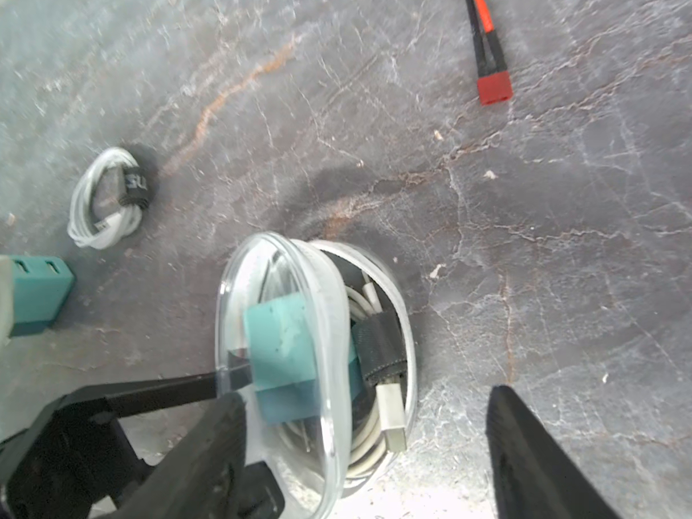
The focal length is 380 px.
* **fingertip plane to the loose charger at (39, 297):** 13.6 centimeters.
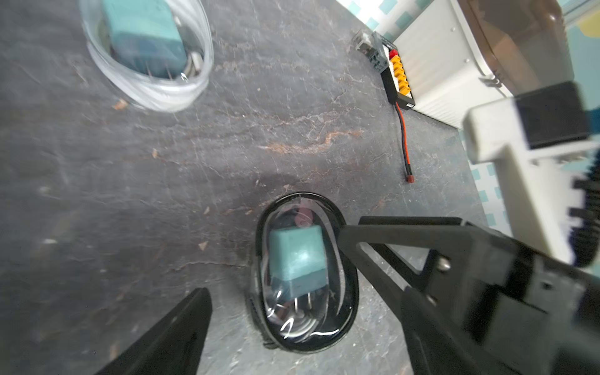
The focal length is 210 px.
* **fingertip plane to the teal charger at (297, 256):** 5.0 centimeters.
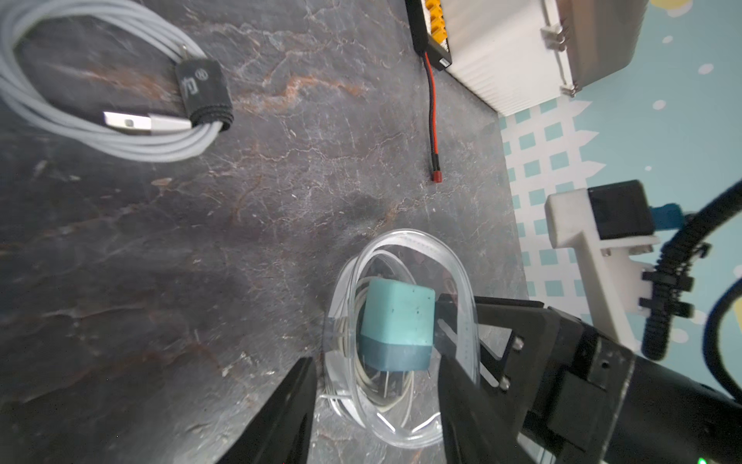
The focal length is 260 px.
* **fingertip plane to the teal charger at (395, 317):** 4.6 centimeters.
